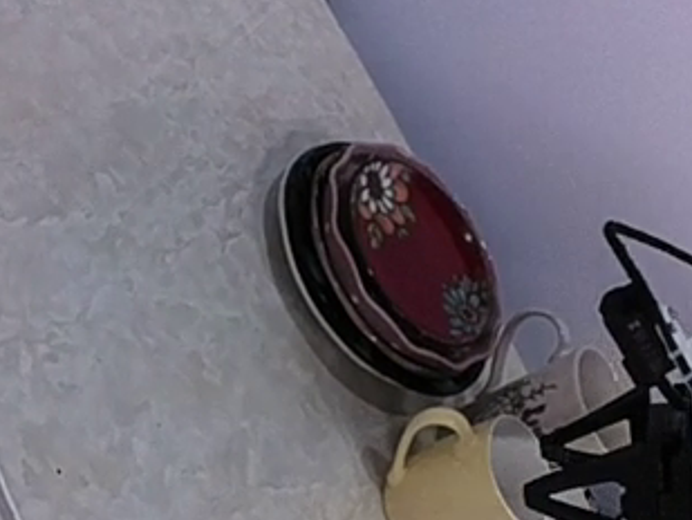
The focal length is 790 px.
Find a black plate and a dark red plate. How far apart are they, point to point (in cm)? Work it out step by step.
Black plate: pixel (301, 175), depth ≈ 57.9 cm
Dark red plate: pixel (415, 243), depth ≈ 61.2 cm
Gap across the image ≈ 10.0 cm
Depth gap = 61.2 − 57.9 = 3.3 cm
Straight-line distance = √(gap across the image² + depth gap²) = √(10.0² + 3.3²) = 10.5 cm
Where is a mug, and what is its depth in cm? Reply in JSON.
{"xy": [451, 491], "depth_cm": 51.5}
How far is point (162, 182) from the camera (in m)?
0.522
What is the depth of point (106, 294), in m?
0.457
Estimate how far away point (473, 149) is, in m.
0.839
